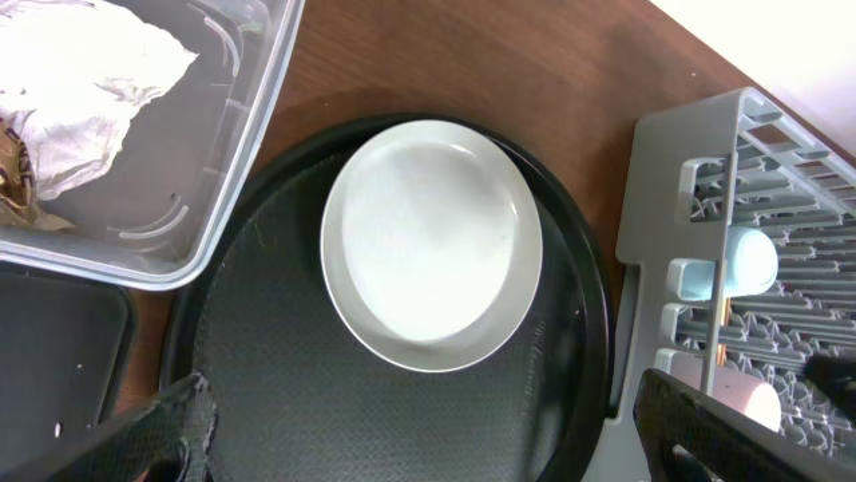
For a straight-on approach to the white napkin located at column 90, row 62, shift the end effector 18 cm left and 6 cm up.
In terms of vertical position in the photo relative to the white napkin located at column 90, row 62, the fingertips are further down.
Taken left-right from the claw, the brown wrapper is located 19 cm left.
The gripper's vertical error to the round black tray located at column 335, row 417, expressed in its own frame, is 17 cm down.
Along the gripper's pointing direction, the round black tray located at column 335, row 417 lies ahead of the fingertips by 15 cm.
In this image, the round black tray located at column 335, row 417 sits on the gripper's left.
